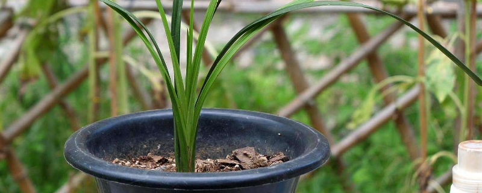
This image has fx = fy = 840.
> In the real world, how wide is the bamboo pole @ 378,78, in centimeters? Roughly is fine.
The bamboo pole @ 378,78: about 2 cm.
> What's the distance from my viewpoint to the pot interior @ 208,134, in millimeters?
That's 862 mm.
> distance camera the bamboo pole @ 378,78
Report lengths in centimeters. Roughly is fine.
Maybe 160 cm.
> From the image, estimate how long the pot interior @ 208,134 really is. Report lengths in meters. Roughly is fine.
Best guess, 0.23 m.
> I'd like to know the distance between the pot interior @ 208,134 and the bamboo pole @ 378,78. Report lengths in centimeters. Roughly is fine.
My estimate is 80 cm.
